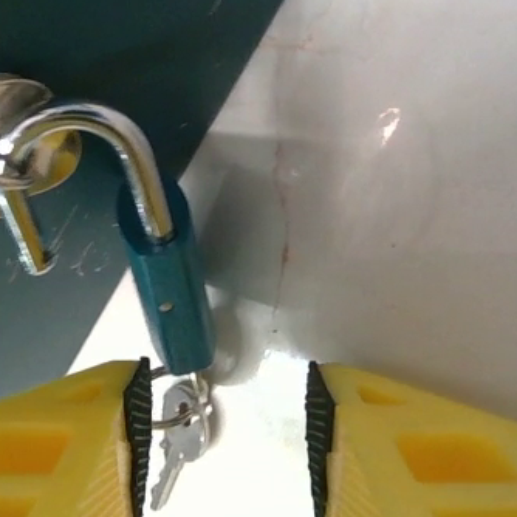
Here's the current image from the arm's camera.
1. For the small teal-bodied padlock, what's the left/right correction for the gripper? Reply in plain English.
Taken left-right from the claw, the small teal-bodied padlock is located 9 mm left.
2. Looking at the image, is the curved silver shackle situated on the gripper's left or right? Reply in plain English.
To bring the tool in line with the curved silver shackle, nudge it left.
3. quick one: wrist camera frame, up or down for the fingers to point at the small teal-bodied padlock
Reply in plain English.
To aim directly at the small teal-bodied padlock, the end effector must shift, in its own camera frame, up.
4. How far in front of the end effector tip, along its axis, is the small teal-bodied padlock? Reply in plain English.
For the fingertips to be even with the small teal-bodied padlock, the arm must advance 9 mm.
